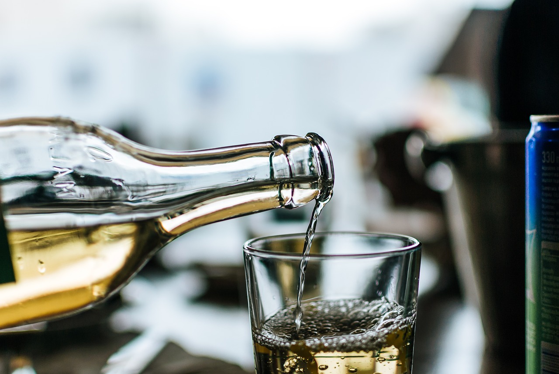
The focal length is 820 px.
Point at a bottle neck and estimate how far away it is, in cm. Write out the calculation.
Position in the image: (244, 179)
Endpoints: (167, 196), (329, 162)
Apparent span = sqrt((329 - 167)^2 + (196 - 162)^2) = 166 px
Actual span: about 7.5 cm
Distance from the camera = focal length * actual span / apparent span = 820 * 7.5 / 166 = 37.0 cm
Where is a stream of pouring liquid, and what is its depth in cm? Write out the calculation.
Position in the image: (306, 257)
Endpoints: (296, 335), (319, 198)
Apparent span = sqrt((319 - 296)^2 + (335 - 198)^2) = 139 px
Actual span: about 6.0 cm
Distance from the camera = focal length * actual span / apparent span = 820 * 6.0 / 139 = 35.4 cm
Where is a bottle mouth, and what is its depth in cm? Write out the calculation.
Position in the image: (323, 164)
Endpoints: (317, 133), (329, 198)
Apparent span = sqrt((329 - 317)^2 + (198 - 133)^2) = 66 px
Actual span: about 2.9 cm
Distance from the camera = focal length * actual span / apparent span = 820 * 2.9 / 66 = 36.0 cm
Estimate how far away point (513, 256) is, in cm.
40.3
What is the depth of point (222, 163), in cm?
37.3
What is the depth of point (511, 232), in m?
0.400
